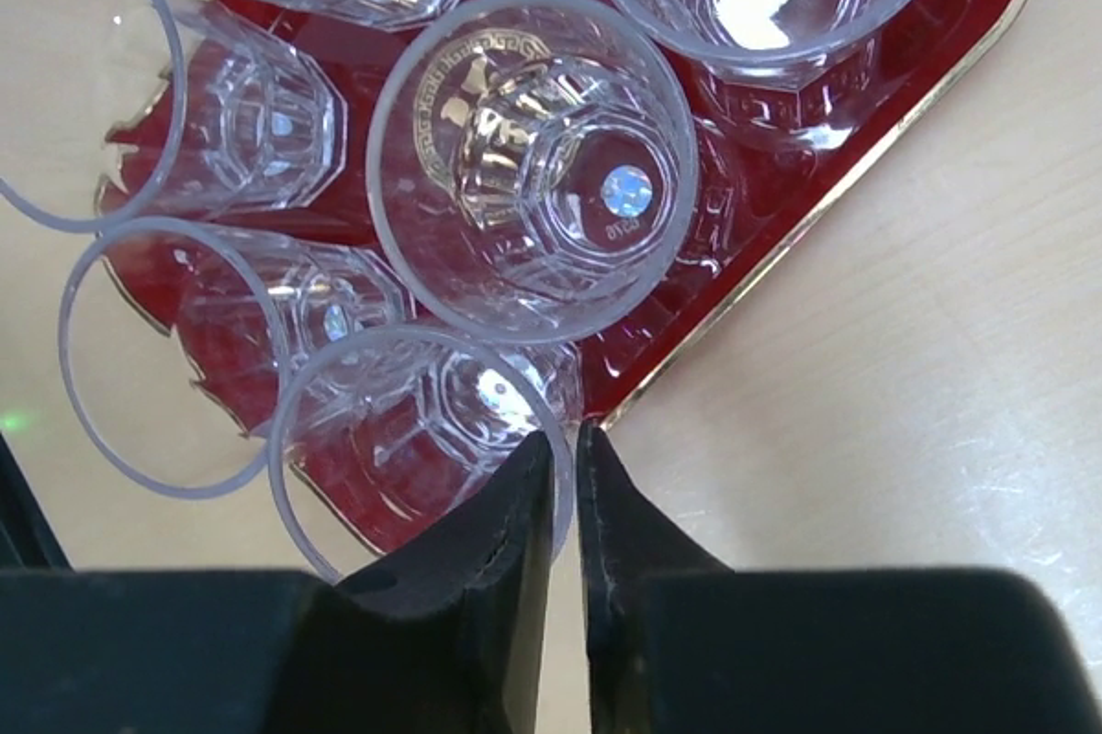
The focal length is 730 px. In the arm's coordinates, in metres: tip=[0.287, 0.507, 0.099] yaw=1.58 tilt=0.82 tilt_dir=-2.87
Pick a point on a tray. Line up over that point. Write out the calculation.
Tray: pixel (768, 186)
Spot straight below the gripper: (620, 407)
Offset right in the picture ~ 0.039 m
Offset up in the picture ~ 0.057 m
Picture right, in the arm's axes = (cos(yaw), sin(yaw)) = (cos(1.58), sin(1.58)) = (-0.009, 1.000)
Picture up, in the arm's axes = (-sin(yaw), cos(yaw)) = (-1.000, -0.009)
Move = offset right * picture right + offset up * picture up = 0.039 * (-0.009, 1.000) + 0.057 * (-1.000, -0.009) = (-0.057, 0.038) m
New position = tip + move = (0.287, 0.507) + (-0.057, 0.038) = (0.230, 0.545) m
Distance to move = sqrt((-0.057)**2 + 0.038**2) = 0.069 m
Lined up before moving (within 0.02 m)? 0.069 >= 0.02, so no
